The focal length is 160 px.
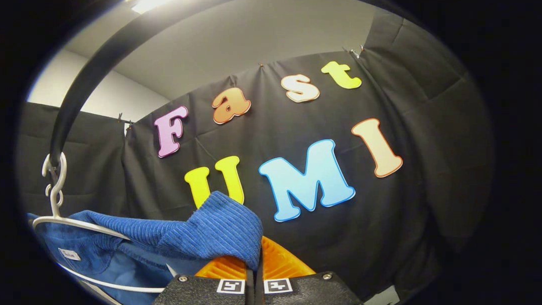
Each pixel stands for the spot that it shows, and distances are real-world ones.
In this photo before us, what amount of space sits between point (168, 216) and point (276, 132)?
0.777 meters

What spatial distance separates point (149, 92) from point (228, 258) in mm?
2974

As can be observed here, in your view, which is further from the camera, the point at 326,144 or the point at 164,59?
the point at 164,59

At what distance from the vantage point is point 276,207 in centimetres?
66.0

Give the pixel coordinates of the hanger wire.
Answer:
[98, 279]

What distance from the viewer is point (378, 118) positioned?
69.0 cm

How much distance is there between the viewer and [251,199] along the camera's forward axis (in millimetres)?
695

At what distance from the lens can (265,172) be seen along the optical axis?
28.57 inches

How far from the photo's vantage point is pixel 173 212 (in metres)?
0.701

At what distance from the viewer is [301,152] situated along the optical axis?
71.5 cm

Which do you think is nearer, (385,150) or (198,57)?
(385,150)

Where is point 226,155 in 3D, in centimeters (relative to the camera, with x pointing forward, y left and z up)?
(80.5, 22.9, -1.6)

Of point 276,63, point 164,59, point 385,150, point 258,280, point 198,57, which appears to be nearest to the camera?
point 258,280

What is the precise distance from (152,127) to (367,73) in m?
1.559

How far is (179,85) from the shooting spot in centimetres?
229.1

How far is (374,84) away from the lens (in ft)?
2.438

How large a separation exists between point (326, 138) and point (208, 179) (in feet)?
2.049

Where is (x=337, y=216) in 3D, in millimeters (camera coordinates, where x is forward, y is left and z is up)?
(591, -288, -297)
